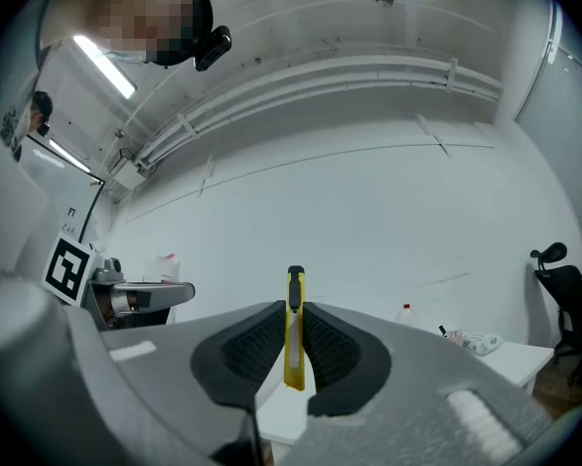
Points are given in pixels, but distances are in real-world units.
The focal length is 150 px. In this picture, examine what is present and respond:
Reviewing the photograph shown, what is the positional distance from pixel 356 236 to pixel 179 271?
1499 mm

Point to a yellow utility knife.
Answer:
[295, 328]

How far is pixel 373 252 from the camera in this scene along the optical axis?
77.4cm

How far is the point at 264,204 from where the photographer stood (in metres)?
1.134

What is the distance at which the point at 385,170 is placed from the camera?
0.918 meters

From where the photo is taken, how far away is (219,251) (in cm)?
111.2

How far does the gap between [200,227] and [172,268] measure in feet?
1.559

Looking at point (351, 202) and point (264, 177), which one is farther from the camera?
point (264, 177)

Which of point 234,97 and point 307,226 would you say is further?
point 234,97

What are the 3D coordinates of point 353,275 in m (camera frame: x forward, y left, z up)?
(0.770, -0.340, -0.236)

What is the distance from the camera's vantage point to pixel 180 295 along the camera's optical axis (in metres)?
0.161

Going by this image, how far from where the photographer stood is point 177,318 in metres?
1.039

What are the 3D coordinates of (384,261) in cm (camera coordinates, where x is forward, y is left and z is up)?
(73.7, -51.6, -16.0)

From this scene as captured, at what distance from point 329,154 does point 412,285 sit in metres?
1.091

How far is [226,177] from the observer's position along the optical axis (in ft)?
4.615

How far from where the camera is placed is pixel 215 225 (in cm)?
123.1

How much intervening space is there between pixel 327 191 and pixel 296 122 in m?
1.031

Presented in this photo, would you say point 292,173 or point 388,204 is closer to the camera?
point 388,204
